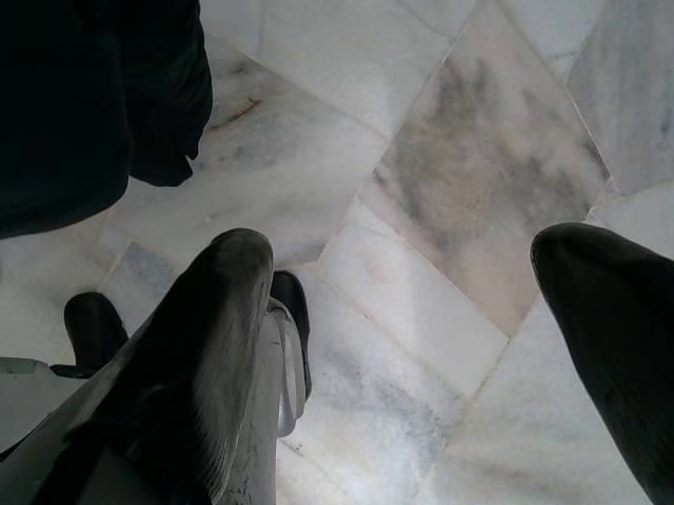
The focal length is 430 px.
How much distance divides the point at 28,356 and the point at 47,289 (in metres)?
0.095

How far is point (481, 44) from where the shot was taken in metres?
0.623

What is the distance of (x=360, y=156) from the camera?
24.18 inches

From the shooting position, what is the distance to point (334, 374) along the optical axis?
0.613m

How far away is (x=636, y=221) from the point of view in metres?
0.641

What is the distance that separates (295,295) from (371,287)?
0.109 metres

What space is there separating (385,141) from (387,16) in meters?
0.182

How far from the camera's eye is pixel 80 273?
0.594 metres

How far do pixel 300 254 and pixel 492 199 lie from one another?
11.41 inches

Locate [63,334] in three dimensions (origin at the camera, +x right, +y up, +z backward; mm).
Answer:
(-383, -117, -594)

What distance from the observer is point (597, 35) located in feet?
2.085

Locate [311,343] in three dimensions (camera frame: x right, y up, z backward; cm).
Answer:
(-3.9, -13.3, -61.1)

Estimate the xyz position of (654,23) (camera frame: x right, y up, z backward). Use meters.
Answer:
(0.473, 0.340, -0.643)

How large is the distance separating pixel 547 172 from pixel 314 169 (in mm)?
342

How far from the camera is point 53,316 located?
0.593 metres

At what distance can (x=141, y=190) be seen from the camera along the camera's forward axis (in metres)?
0.598

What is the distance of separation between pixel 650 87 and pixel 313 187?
52.8 centimetres

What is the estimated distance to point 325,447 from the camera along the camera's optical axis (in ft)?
2.012
